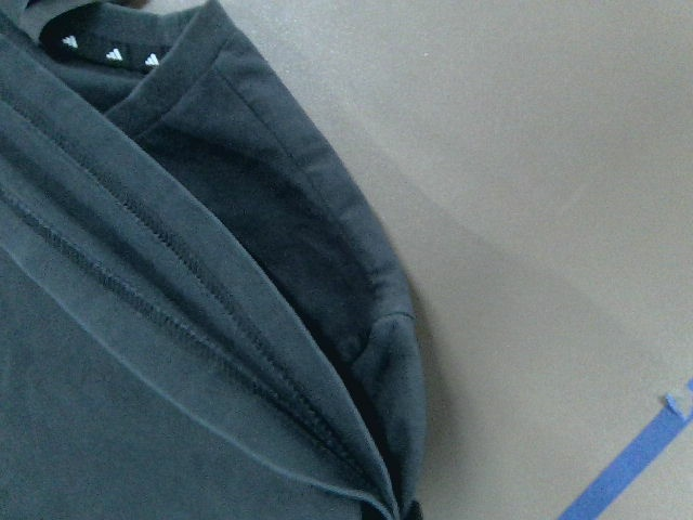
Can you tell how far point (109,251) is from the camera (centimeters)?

19.2 cm

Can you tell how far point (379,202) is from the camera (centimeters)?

20.1 cm

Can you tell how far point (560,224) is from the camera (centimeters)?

19.1 cm

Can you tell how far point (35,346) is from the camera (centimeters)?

21.5 cm

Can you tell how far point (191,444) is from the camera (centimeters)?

20.0 cm

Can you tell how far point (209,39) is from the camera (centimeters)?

20.9 cm

